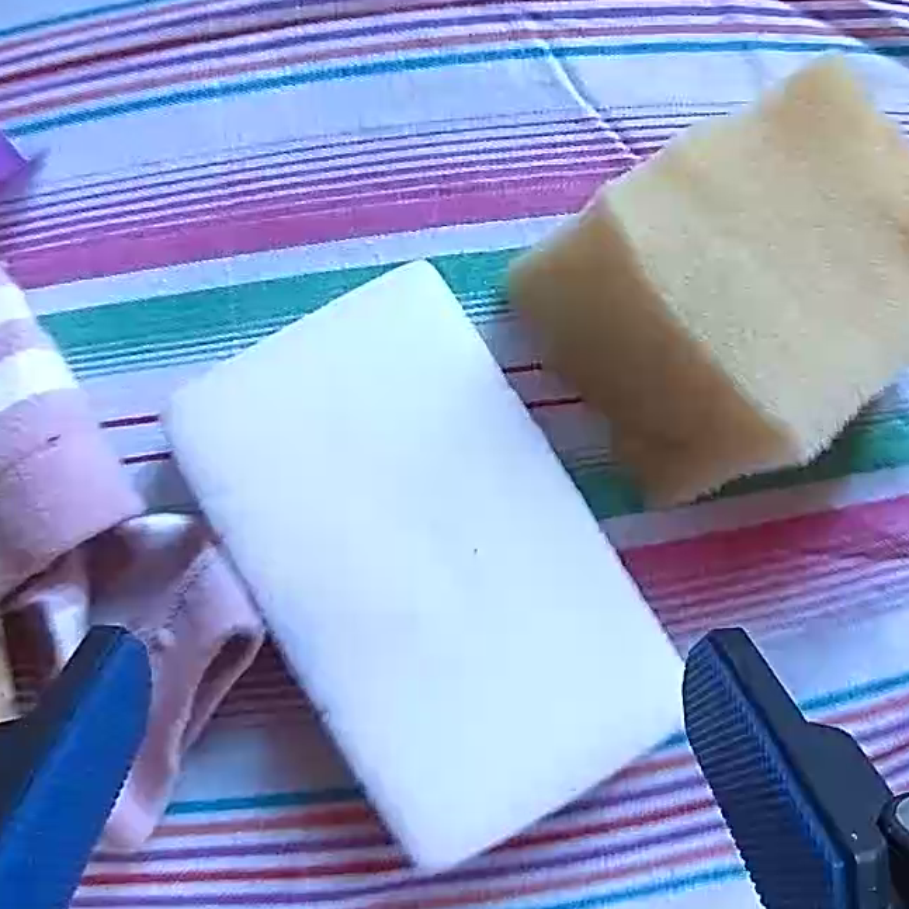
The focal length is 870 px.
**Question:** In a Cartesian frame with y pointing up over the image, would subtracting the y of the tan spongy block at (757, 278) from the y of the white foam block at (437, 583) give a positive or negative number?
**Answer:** negative

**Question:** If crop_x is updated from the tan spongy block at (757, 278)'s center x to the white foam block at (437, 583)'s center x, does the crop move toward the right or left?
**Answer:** left

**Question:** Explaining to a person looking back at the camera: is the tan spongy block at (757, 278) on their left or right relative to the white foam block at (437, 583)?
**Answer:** left

